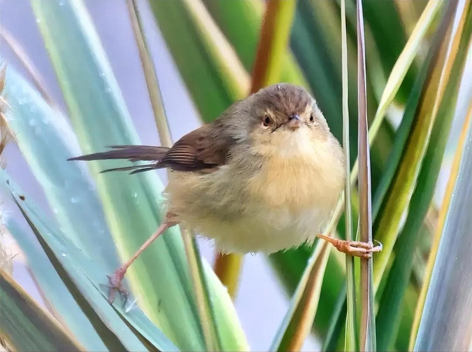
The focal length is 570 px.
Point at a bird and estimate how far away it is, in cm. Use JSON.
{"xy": [250, 177], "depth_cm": 14.4}
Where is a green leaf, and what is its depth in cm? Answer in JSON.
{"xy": [167, 140], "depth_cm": 18.0}
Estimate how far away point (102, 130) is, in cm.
17.0
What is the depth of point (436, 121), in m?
0.152
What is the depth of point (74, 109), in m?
0.169
